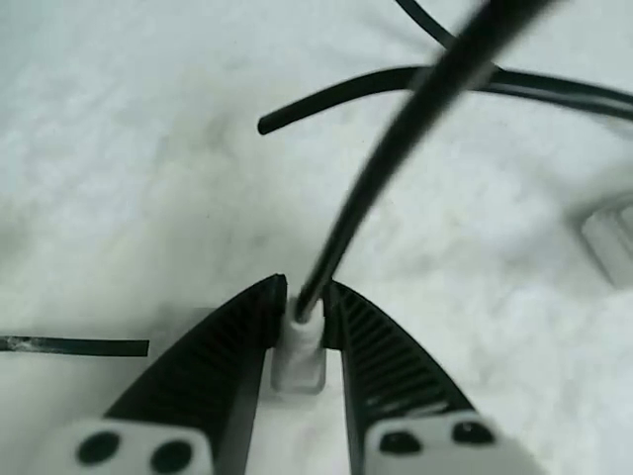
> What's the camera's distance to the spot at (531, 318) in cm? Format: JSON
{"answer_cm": 14.8}
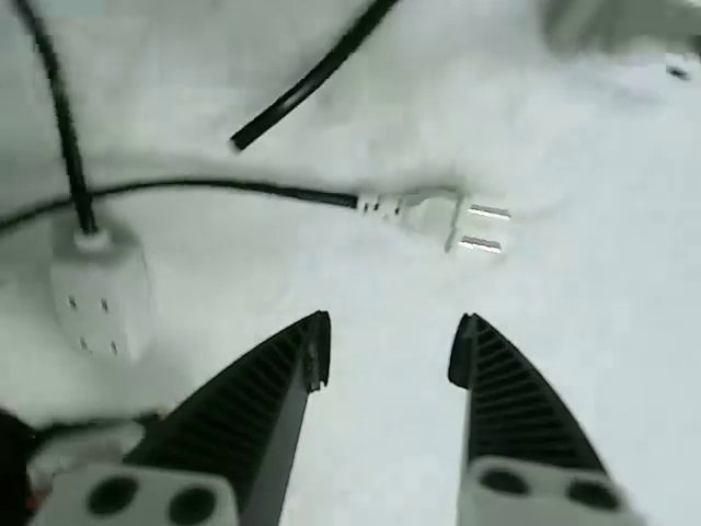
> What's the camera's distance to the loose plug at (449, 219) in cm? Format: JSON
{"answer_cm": 18.1}
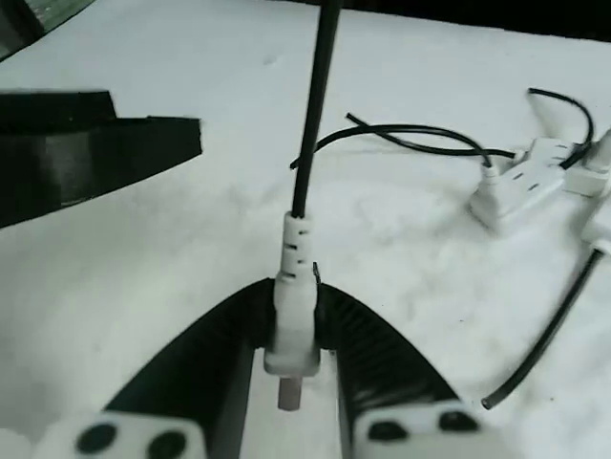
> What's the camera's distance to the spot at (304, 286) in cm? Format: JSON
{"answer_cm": 12.4}
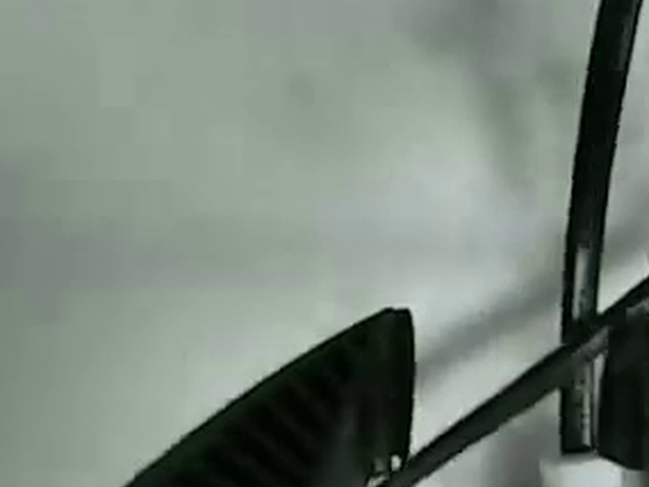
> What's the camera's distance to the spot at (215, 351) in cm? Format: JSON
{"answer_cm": 15.2}
